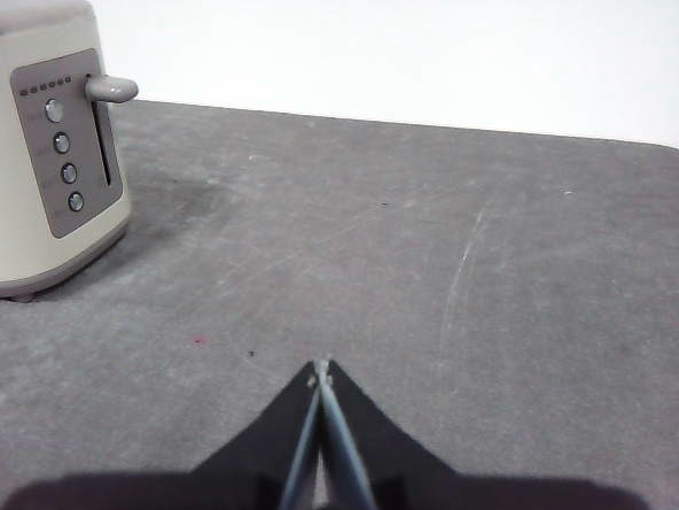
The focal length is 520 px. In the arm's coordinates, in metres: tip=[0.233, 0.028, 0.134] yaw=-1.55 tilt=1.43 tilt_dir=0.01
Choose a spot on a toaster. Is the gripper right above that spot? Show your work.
Toaster: at (20, 151)
Spot straight below the gripper: below the image
Offset right in the image ≈ -0.181 m
Offset up in the image ≈ 0.216 m
Image right, in the arm's axes = (cos(yaw), sin(yaw)) = (cos(-1.55), sin(-1.55)) = (0.021, -1.000)
Image up, in the arm's axes = (-sin(yaw), cos(yaw)) = (1.000, 0.021)
Move = offset right * image right + offset up * image up = -0.181 * (0.021, -1.000) + 0.216 * (1.000, 0.021) = (0.212, 0.186) m
Target = tip + move = (0.233, 0.028) + (0.212, 0.186) = (0.445, 0.214) m
Distance to move = sqrt(0.212^2 + 0.186^2) = 0.282 m
Lined up (within 0.02 m)? 0.282 >= 0.02, so no
